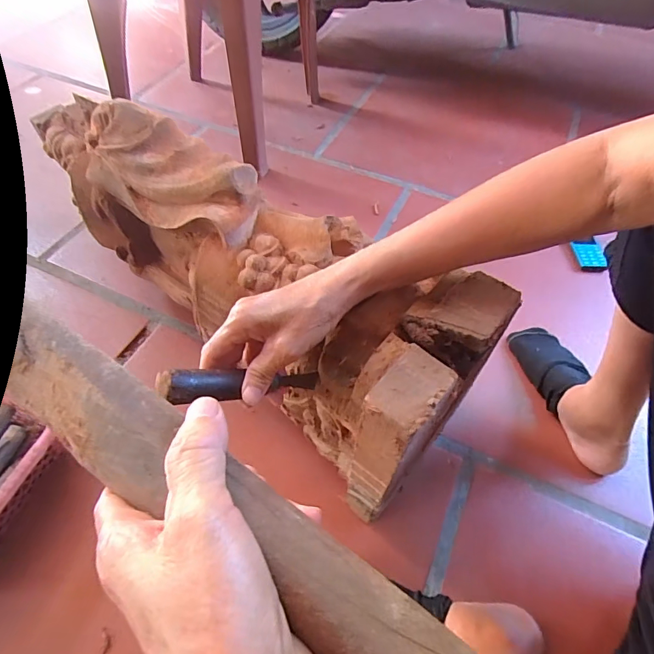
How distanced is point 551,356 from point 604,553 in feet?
0.846

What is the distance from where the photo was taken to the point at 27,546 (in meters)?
0.503

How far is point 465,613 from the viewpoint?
1.417 feet

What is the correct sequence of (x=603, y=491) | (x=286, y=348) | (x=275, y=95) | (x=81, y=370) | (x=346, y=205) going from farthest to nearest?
(x=275, y=95) → (x=346, y=205) → (x=603, y=491) → (x=286, y=348) → (x=81, y=370)

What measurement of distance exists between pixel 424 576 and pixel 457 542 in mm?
61

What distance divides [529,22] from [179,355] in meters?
1.425

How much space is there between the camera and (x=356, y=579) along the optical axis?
0.529 feet

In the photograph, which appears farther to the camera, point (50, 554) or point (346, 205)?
point (346, 205)

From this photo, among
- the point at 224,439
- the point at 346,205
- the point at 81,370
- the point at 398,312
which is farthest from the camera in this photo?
the point at 346,205

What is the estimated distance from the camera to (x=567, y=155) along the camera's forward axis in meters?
0.316

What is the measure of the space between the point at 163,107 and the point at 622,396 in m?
1.123

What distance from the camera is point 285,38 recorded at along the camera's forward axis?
1.219 metres

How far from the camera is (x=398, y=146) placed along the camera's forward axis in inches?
41.41

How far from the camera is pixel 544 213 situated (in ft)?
1.070

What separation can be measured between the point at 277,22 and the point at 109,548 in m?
1.340

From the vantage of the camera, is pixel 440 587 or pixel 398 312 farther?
pixel 440 587

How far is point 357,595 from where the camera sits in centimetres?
15.7

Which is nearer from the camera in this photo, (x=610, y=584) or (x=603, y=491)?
(x=610, y=584)

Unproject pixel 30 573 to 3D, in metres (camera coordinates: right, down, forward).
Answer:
(-0.335, 0.279, 0.494)

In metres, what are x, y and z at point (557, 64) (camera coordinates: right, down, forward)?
(0.736, -0.841, 1.403)

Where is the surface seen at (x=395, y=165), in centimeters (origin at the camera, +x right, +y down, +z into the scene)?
(15.7, -37.2, 101.1)

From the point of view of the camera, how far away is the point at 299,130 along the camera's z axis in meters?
1.060

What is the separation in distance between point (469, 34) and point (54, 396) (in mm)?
1882
